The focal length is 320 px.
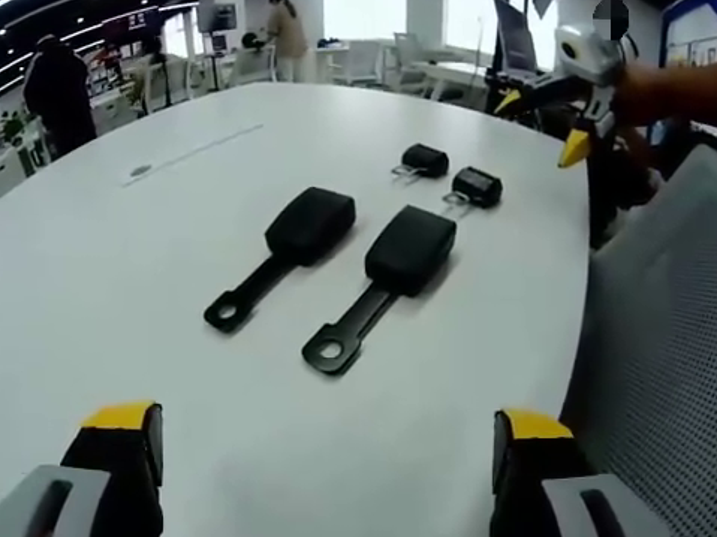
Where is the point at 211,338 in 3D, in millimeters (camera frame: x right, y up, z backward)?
(-98, -49, -196)

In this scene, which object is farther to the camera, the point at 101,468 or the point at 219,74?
the point at 219,74

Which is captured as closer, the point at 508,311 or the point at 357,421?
the point at 357,421

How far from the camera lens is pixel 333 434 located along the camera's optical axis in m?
0.156

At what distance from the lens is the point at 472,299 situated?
0.760 feet

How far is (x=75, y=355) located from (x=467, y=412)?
0.924 ft

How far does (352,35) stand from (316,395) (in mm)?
4833

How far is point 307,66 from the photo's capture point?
293.2cm

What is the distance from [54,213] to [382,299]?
0.498 m

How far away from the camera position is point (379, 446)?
15.2cm

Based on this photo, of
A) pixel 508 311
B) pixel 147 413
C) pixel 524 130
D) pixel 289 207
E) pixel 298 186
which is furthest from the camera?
pixel 524 130

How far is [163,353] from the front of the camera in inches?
7.19

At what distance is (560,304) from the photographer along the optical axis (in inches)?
8.98

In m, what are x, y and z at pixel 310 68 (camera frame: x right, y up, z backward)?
(-0.477, 2.191, -2.956)

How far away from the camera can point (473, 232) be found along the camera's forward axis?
0.962 ft

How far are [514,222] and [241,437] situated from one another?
0.317 meters

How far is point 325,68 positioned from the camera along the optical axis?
3142 millimetres

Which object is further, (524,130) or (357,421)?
(524,130)

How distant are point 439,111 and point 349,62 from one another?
3.300m

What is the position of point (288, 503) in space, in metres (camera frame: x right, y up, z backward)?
(-0.032, -0.119, -0.126)

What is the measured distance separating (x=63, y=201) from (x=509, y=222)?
640mm

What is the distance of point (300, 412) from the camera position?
165 millimetres

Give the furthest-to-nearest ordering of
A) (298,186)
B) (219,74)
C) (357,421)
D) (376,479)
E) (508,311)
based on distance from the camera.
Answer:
1. (219,74)
2. (298,186)
3. (508,311)
4. (357,421)
5. (376,479)
